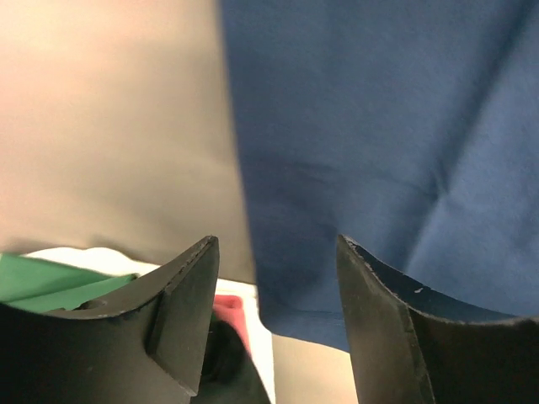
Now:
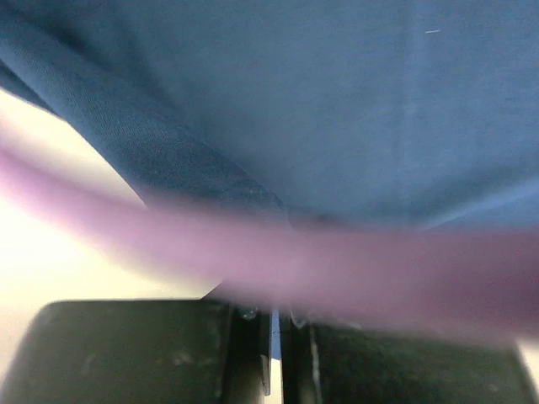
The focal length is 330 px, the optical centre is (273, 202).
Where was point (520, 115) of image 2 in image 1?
out of view
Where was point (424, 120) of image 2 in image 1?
out of view
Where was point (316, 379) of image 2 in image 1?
on the gripper
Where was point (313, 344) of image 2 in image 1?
on the gripper
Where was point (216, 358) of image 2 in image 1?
on the gripper
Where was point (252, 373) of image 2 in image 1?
on the gripper
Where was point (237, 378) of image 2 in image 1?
on the gripper
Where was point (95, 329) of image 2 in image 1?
on the gripper
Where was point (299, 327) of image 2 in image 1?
on the gripper
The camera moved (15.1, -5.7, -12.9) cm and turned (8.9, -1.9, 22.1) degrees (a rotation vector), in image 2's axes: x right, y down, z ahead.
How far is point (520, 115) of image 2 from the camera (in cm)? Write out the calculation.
Same point in image 1: out of view, so can't triangulate
Depth by eye ~ 21.6 cm
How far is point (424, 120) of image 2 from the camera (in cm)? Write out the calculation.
Same point in image 1: out of view, so can't triangulate
Depth by eye ~ 21.8 cm
